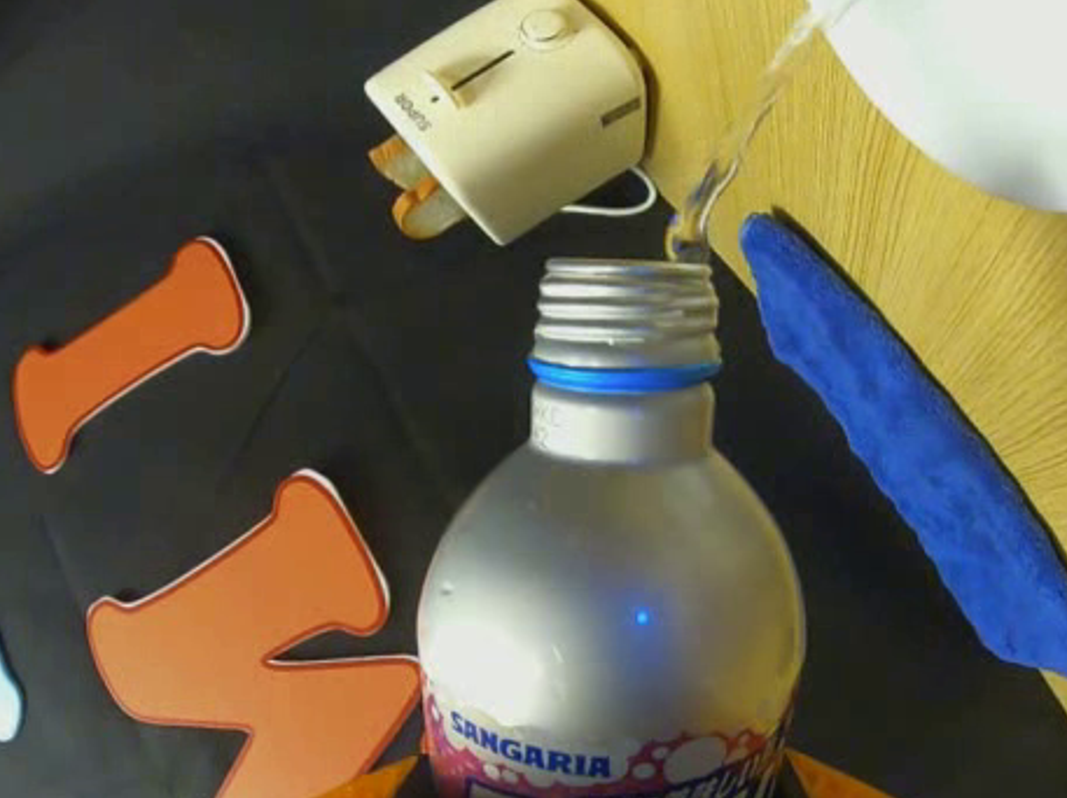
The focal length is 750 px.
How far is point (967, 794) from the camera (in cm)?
46.6
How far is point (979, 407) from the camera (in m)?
0.34
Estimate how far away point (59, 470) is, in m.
0.63
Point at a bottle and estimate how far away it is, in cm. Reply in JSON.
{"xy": [615, 612], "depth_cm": 9.5}
